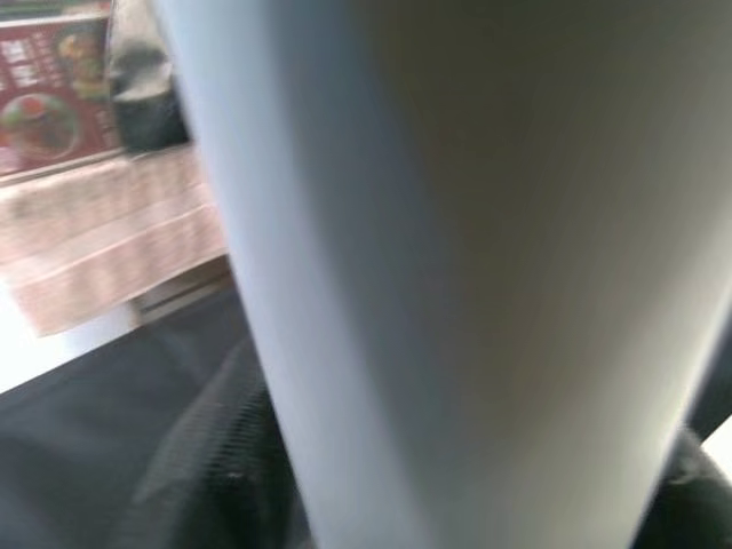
What's the depth of the point at (573, 116) in this frame? I need it in meters. Roughly is fine.
~0.03 meters.

What is the distance between the camera and the point at (684, 245)? I need it in meters. Roughly is fine.
~0.04 meters.

Distance to the point at (36, 397) exceeds distance to the point at (606, 426) by how much? I need it in meters. Roughly is fine.
~0.25 meters.

Estimate the extra distance from the camera to the point at (229, 388) compared with the point at (633, 92). I need it in meters. Roughly is fine.
~0.03 meters.

If I'm looking through this camera, how far away is the point at (593, 23)? I need it in meters. Roughly is fine.
~0.03 meters.

Quick check: how far is the point at (229, 388) from the point at (633, 92)? I need it in meters. Roughly is fine.
~0.05 meters.

